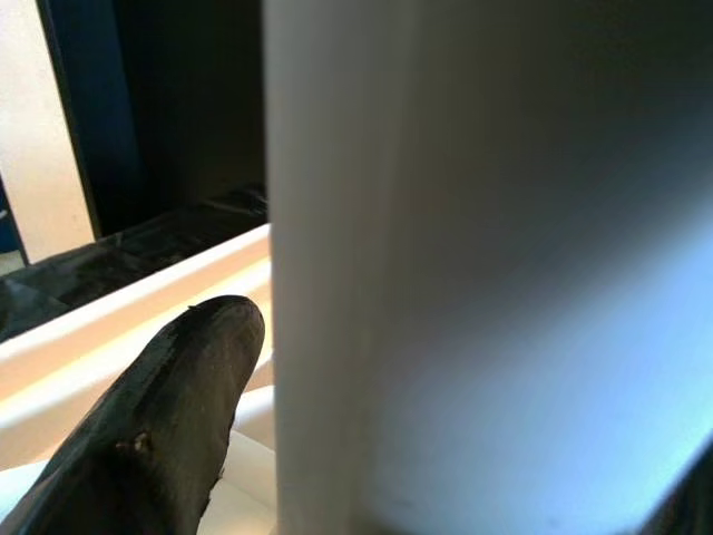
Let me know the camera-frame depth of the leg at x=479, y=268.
3.9 cm.
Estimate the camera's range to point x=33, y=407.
19.6 cm.
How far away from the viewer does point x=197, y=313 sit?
8.1 cm.
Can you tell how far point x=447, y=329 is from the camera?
4.3 cm.
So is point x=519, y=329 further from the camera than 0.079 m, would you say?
No.
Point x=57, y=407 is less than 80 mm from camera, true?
No.
